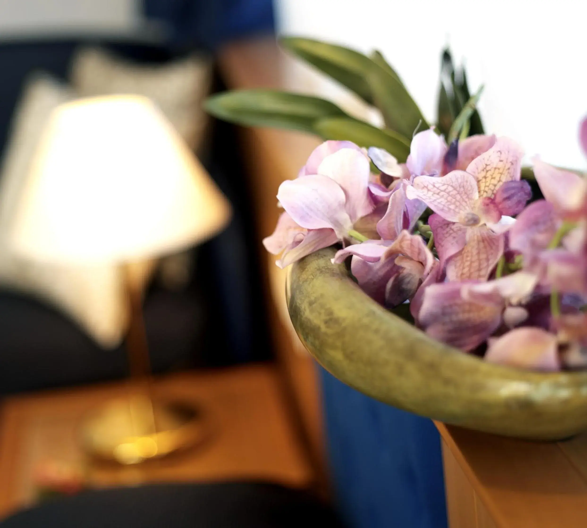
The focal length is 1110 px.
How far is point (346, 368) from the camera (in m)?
0.655
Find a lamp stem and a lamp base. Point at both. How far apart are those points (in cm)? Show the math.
Lamp stem: pixel (135, 329), depth: about 143.0 cm
Lamp base: pixel (142, 429), depth: about 141.1 cm
Offset across the image: about 12.6 cm
Depth offset = 143.0 - 141.1 = 1.9 cm
Straight-line distance = sqrt(offset across the image^2 + depth offset^2) = sqrt(12.6^2 + 1.9^2) = 12.7 cm
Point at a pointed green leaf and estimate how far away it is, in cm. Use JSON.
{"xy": [271, 108], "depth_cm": 82.3}
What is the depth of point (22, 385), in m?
1.570
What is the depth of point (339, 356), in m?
0.656
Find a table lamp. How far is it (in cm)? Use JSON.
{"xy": [125, 224], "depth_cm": 126.7}
